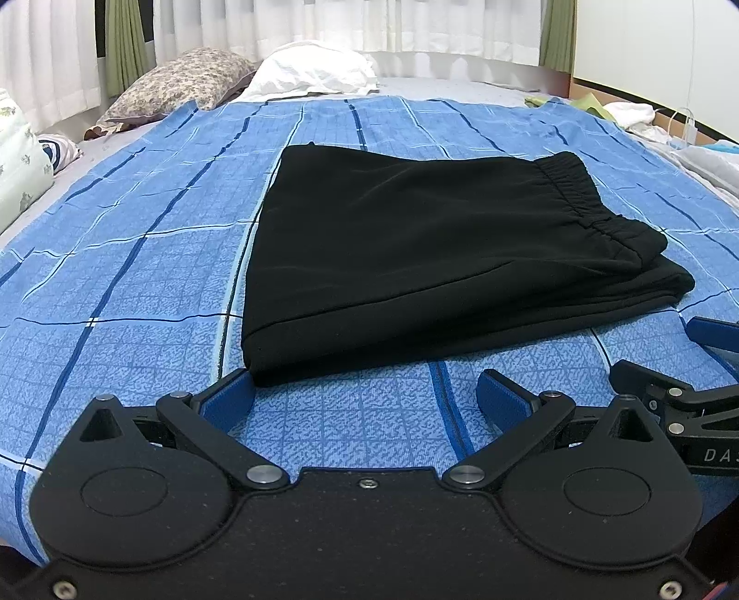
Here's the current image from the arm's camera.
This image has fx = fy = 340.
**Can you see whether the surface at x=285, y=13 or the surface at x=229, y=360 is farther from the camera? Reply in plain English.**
I'd go with the surface at x=285, y=13.

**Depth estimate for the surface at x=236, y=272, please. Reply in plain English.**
Depth: 21.1 cm.

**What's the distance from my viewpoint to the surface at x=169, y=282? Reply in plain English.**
The camera is 20.5 cm from the surface at x=169, y=282.

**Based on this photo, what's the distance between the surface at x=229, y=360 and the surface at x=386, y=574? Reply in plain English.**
Roughly 13.9 cm.

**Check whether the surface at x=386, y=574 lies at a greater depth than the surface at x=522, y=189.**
No

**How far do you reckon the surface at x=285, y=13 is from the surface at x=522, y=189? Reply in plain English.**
My estimate is 159.7 cm.

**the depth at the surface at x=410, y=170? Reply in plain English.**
Somewhere near 27.6 cm.

